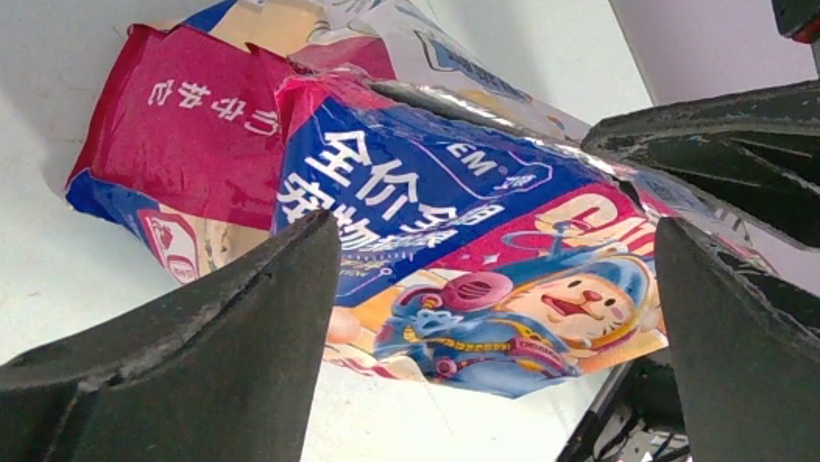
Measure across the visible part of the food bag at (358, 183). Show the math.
Actual span: about 32.3 cm
Edge pixels: (130, 31), (623, 359)
Apparent span = sqrt((623 - 130)^2 + (359 - 31)^2) = 592 px
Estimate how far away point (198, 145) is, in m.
0.312
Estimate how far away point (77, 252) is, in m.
0.349
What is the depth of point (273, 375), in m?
0.107
